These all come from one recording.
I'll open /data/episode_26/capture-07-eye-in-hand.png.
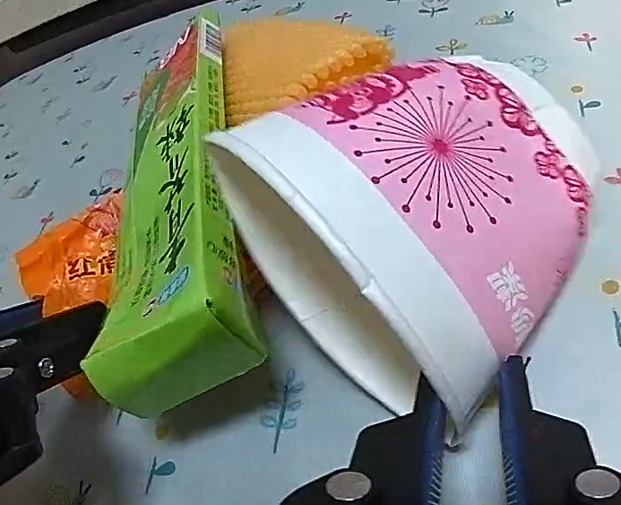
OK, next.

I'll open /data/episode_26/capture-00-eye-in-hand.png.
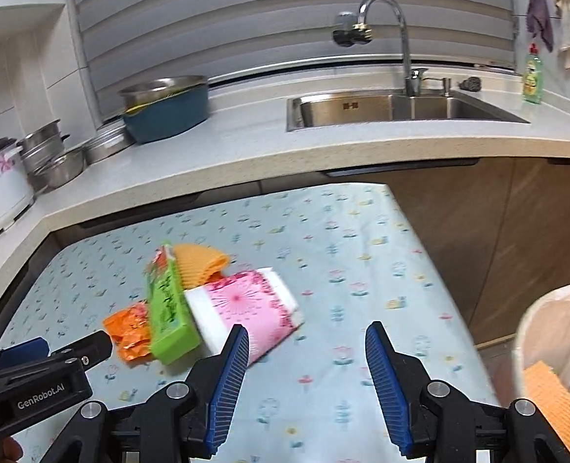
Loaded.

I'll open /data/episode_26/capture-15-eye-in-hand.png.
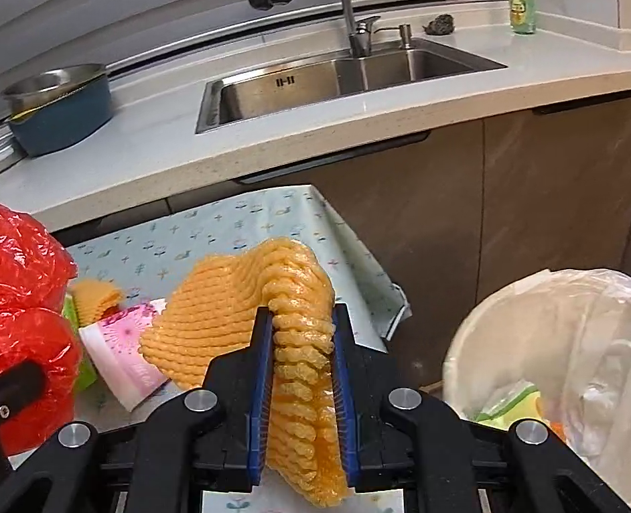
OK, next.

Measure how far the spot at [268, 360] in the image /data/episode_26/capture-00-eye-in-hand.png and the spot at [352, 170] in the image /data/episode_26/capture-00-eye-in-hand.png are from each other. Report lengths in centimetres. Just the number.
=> 34.9
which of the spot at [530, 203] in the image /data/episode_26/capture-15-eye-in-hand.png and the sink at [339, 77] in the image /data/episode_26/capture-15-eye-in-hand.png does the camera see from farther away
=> sink at [339, 77] in the image /data/episode_26/capture-15-eye-in-hand.png
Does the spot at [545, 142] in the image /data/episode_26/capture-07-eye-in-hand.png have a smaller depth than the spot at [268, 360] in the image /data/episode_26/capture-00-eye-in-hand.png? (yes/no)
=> Yes
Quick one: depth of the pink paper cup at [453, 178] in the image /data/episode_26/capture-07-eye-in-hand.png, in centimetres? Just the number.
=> 11.8
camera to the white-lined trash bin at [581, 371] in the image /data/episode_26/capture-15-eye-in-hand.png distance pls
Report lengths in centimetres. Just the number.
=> 38.8
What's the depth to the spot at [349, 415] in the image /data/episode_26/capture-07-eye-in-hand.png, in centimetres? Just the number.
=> 14.0
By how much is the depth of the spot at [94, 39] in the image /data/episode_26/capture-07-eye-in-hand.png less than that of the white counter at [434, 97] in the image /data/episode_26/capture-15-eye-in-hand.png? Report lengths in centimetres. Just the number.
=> 13.2
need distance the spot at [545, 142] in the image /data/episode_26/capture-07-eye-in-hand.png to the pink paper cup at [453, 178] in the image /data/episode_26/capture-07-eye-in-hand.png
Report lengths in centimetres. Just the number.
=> 3.2
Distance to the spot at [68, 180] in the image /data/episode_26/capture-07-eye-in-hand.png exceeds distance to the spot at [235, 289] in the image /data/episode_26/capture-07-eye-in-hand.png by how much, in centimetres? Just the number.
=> 15.5
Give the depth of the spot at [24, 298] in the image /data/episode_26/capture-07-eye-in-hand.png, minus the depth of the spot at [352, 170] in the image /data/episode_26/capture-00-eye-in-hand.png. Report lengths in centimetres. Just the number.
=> -26.5
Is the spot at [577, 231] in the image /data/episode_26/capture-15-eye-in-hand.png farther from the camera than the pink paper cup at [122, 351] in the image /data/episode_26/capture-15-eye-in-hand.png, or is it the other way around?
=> spot at [577, 231] in the image /data/episode_26/capture-15-eye-in-hand.png
